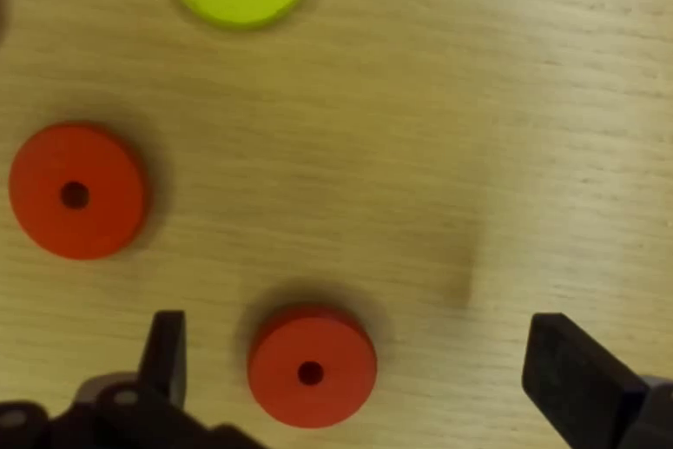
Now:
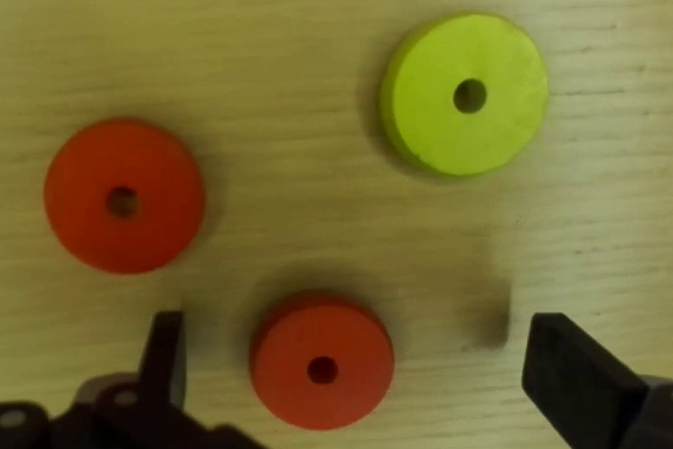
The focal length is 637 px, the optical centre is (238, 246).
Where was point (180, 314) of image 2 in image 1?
on the gripper
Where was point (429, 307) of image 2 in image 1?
[200, 165]
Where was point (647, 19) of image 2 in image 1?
out of view
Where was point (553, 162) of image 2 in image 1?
[333, 39]
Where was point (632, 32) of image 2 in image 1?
out of view
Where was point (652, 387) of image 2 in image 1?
on the gripper
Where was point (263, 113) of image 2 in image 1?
out of view
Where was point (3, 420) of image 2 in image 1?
on the gripper
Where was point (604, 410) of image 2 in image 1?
on the gripper
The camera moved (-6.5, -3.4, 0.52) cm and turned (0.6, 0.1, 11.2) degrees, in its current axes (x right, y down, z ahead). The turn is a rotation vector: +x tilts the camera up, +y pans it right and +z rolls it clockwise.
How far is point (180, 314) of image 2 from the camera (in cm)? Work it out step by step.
Same point in image 1: it moves with the camera, so can't triangulate
Depth: about 15.0 cm
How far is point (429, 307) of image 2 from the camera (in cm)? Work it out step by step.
Same point in image 1: (200, 165)
Lens distortion: small
With the camera's turn undone = (200, 165) rotated by (-0.6, -0.1, -11.2) degrees = (185, 181)
Disparity in x = 185 - 429 = -244 px
Pixels from centre = 185 - 238 = -53 px
Depth = (focal length * move right - pixels from centre * move ahead) / disparity = (637 * (-6.5) - (-53) * 0.52) / (-244) = (-4140.5 - (-27.56)) / (-244) = -4112.94 / (-244) = 16.9 cm
